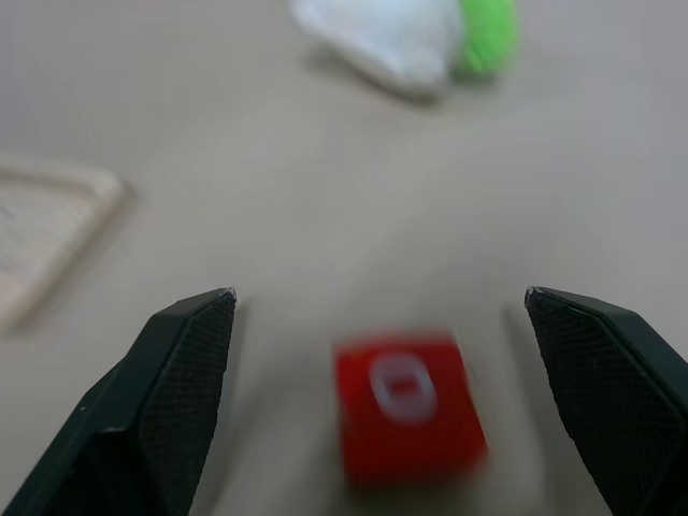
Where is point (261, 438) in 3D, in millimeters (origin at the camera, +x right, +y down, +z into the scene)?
(-16, 38, 88)

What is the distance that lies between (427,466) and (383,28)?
0.15 metres

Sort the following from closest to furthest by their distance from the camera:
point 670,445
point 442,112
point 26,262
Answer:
point 670,445
point 26,262
point 442,112

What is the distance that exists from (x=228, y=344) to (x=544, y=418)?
0.07 m

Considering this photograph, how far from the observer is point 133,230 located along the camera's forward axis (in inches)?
4.80

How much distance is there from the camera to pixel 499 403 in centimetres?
9.5

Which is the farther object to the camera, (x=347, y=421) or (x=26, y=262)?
(x=26, y=262)

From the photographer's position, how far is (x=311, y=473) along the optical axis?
85 mm

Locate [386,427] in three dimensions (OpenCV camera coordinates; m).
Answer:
(0.010, 0.034, 0.084)

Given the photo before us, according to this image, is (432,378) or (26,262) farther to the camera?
(26,262)

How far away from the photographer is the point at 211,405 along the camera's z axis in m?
0.08

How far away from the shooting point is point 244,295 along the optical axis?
10.7 cm

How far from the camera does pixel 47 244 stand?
11.9 centimetres

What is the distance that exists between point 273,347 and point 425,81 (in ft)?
0.40

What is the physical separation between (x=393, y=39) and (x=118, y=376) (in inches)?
5.99

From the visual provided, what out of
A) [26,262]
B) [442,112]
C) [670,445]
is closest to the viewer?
[670,445]

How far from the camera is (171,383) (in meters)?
0.07

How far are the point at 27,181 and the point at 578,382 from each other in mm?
162

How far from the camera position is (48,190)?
0.13 metres

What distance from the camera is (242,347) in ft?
0.32

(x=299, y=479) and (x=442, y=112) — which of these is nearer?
(x=299, y=479)

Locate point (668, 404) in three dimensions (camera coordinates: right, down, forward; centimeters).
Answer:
(4.6, 2.1, 5.9)

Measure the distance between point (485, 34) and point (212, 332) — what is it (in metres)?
0.16
